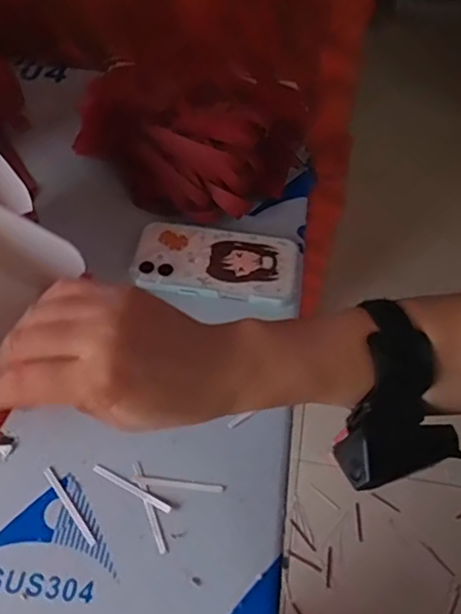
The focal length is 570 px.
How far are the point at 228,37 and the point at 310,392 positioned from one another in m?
0.517

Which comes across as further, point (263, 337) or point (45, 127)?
point (45, 127)

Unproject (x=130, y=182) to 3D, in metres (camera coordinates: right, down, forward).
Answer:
(-0.100, -0.126, 0.568)

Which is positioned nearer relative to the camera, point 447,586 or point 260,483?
point 260,483

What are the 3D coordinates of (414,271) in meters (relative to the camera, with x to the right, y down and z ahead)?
(0.553, -0.109, 1.724)

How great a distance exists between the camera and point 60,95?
662 mm

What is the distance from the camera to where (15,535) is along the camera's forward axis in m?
0.419

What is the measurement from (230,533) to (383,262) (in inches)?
59.65

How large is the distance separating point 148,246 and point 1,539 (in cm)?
26.8

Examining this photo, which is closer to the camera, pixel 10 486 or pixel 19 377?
pixel 19 377

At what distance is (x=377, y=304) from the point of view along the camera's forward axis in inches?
13.96

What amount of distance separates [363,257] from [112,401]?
1.676 meters

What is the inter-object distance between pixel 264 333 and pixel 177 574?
0.196m

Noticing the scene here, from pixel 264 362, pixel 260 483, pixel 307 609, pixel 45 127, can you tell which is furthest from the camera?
pixel 307 609

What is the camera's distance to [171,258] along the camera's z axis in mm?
535

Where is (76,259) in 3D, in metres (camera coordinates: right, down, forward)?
(-0.086, -0.027, 0.319)

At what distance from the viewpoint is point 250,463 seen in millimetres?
438

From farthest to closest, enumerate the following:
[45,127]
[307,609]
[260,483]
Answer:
[307,609]
[45,127]
[260,483]

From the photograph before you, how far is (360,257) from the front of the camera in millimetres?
1824

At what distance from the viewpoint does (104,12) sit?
632mm

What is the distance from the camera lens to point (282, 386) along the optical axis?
0.307m

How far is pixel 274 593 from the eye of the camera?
0.398 m

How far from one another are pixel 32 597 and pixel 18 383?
216 millimetres
